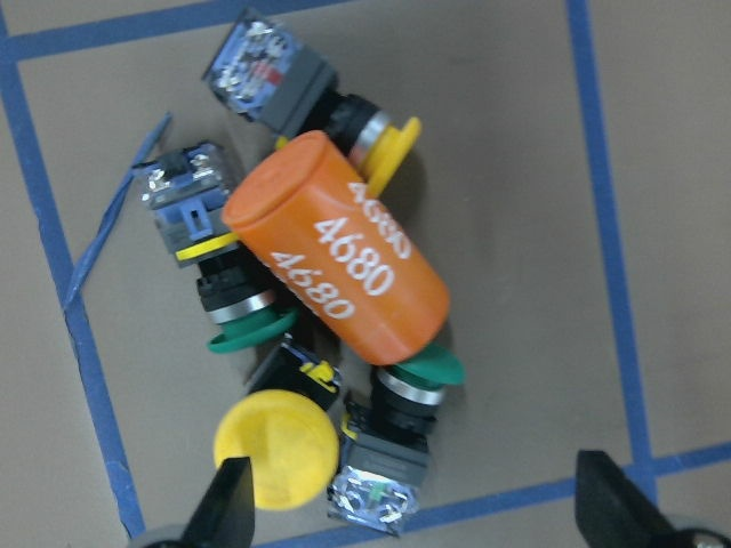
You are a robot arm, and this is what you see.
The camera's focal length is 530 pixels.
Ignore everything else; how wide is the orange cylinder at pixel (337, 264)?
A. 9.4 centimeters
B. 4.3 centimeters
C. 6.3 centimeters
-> B. 4.3 centimeters
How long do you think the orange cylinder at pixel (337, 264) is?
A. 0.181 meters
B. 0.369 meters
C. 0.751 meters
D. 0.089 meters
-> D. 0.089 meters
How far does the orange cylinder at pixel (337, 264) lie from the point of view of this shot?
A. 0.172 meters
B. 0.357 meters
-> A. 0.172 meters
